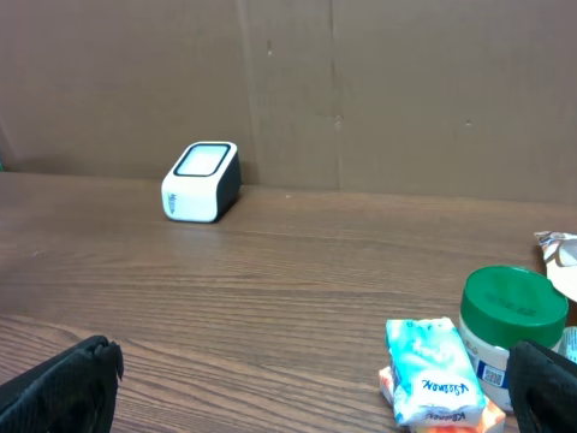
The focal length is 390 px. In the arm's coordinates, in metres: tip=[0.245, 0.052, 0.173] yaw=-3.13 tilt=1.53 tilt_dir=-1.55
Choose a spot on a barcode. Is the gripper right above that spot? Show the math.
Barcode: pixel (494, 377)
Where the gripper would land: below the picture
Error right in the picture ≈ 0.108 m
Error up in the picture ≈ 0.116 m
Picture right, in the arm's axes = (cos(yaw), sin(yaw)) = (cos(-3.13), sin(-3.13)) = (-1.000, -0.012)
Picture up, in the arm's axes = (-sin(yaw), cos(yaw)) = (0.012, -1.000)
Move = error right × picture right + error up × picture up = 0.108 × (-1.000, -0.012) + 0.116 × (0.012, -1.000) = (-0.107, -0.117) m
Goal = tip + move = (0.245, 0.052) + (-0.107, -0.117) = (0.138, -0.065) m
Distance to move = √((-0.107)² + (-0.117)²) = 0.159 m
Lined up (within 0.02 m)? 0.159 ≥ 0.02, so no
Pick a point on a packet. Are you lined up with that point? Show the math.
Packet: pixel (438, 391)
Where the gripper would land: below the picture
Error right in the picture ≈ 0.064 m
Error up in the picture ≈ 0.095 m
Picture right, in the arm's axes = (cos(yaw), sin(yaw)) = (cos(-3.13), sin(-3.13)) = (-1.000, -0.012)
Picture up, in the arm's axes = (-sin(yaw), cos(yaw)) = (0.012, -1.000)
Move = error right × picture right + error up × picture up = 0.064 × (-1.000, -0.012) + 0.095 × (0.012, -1.000) = (-0.063, -0.096) m
Goal = tip + move = (0.245, 0.052) + (-0.063, -0.096) = (0.182, -0.044) m
Distance to move = √((-0.063)² + (-0.096)²) = 0.115 m
Lined up (within 0.02 m)? 0.115 ≥ 0.02, so no
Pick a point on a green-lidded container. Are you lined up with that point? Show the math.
Green-lidded container: pixel (512, 304)
Where the gripper would land: below the picture
Error right in the picture ≈ 0.122 m
Error up in the picture ≈ 0.137 m
Picture right, in the arm's axes = (cos(yaw), sin(yaw)) = (cos(-3.13), sin(-3.13)) = (-1.000, -0.012)
Picture up, in the arm's axes = (-sin(yaw), cos(yaw)) = (0.012, -1.000)
Move = error right × picture right + error up × picture up = 0.122 × (-1.000, -0.012) + 0.137 × (0.012, -1.000) = (-0.120, -0.138) m
Goal = tip + move = (0.245, 0.052) + (-0.120, -0.138) = (0.125, -0.086) m
Distance to move = √((-0.120)² + (-0.138)²) = 0.183 m
Lined up (within 0.02 m)? 0.183 ≥ 0.02, so no
